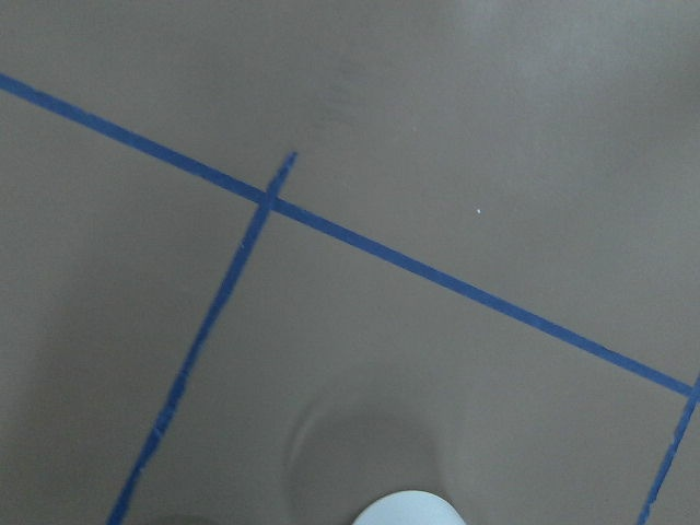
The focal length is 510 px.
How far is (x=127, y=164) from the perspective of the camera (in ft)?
1.068

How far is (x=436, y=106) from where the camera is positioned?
350mm

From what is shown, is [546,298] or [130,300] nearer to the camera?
[130,300]

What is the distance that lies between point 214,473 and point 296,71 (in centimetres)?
27.5

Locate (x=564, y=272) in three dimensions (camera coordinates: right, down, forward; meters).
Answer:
(0.157, 0.006, 0.370)

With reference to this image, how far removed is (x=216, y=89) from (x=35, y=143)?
0.386ft

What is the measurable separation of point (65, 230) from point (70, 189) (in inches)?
1.02

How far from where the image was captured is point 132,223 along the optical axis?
327 millimetres

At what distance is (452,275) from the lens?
35.9 centimetres

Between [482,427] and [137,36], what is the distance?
0.354 m

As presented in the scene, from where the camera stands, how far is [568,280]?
1.216ft

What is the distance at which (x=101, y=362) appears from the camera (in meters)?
0.329

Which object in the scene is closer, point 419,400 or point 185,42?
point 185,42

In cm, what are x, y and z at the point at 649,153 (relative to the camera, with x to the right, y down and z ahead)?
(22.1, -8.2, 37.5)

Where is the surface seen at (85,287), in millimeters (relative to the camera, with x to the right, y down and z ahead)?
(-169, 14, 325)

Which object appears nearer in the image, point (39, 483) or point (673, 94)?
point (39, 483)

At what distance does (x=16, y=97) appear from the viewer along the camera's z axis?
31.6 centimetres

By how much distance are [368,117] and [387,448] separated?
0.760 ft

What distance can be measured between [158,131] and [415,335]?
21.9 cm

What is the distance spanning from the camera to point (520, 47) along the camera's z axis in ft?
1.169

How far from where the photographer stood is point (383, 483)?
1.186 feet
